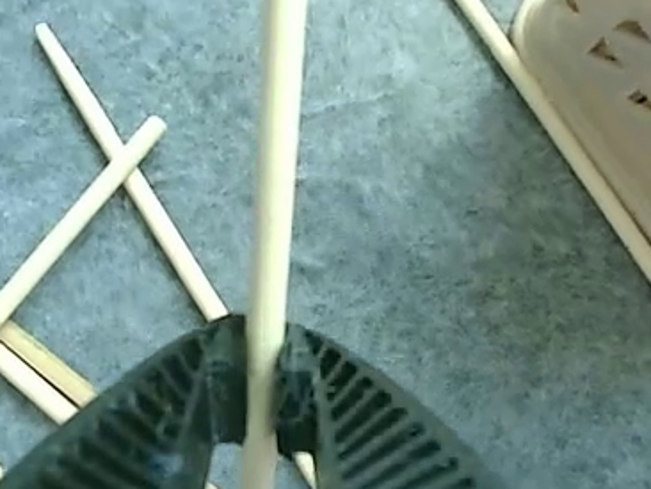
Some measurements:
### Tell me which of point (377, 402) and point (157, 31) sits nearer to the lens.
Point (377, 402).

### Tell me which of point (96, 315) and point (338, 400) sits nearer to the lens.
Point (338, 400).

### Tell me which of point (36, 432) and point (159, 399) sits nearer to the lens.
Point (159, 399).

